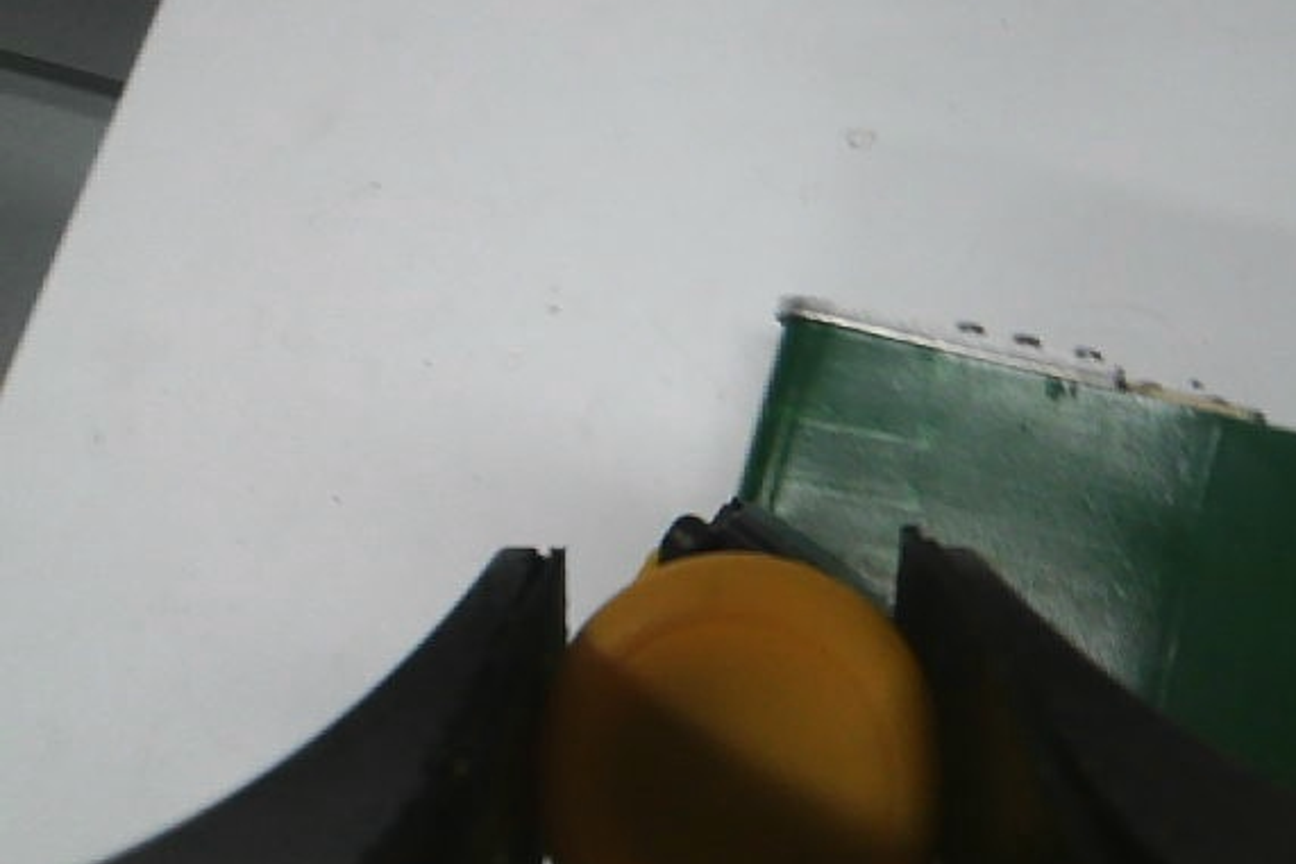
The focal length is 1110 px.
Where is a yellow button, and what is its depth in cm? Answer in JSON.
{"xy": [738, 808], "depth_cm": 10.1}
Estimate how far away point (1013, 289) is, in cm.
33.1
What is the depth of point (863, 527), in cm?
25.5
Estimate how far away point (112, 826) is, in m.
0.32
